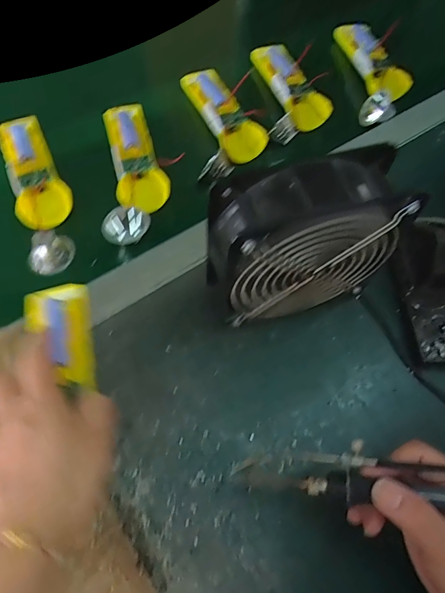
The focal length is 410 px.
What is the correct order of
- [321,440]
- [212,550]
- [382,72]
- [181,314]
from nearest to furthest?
[212,550]
[321,440]
[181,314]
[382,72]

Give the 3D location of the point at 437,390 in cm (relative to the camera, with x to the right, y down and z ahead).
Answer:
(18.7, 8.2, 35.9)

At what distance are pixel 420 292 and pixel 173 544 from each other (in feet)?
0.981

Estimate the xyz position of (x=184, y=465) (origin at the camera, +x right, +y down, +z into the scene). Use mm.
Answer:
(-31, 136, 333)

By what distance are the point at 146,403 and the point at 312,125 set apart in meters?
0.343

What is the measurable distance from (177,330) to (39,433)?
0.159 meters

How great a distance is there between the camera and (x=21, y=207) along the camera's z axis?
1.326ft

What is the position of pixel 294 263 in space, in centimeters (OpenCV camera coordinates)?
(5.2, -2.4, 30.0)

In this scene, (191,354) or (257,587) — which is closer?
(257,587)

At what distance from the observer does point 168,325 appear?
1.249 feet

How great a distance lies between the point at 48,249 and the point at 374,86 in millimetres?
400

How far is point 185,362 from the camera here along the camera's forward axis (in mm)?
370

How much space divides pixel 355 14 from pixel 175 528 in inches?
24.22

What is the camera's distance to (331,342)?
38.4 centimetres

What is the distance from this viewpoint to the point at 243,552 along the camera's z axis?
12.07 inches

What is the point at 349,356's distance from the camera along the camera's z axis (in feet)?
1.243

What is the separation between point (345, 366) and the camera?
379 millimetres

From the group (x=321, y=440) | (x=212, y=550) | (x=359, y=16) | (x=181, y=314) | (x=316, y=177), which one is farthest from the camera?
(x=359, y=16)

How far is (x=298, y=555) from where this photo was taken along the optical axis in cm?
30.2

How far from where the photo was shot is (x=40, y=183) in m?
0.421

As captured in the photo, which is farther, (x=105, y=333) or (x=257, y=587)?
(x=105, y=333)

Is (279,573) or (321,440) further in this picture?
(321,440)

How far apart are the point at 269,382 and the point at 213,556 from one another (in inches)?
5.56
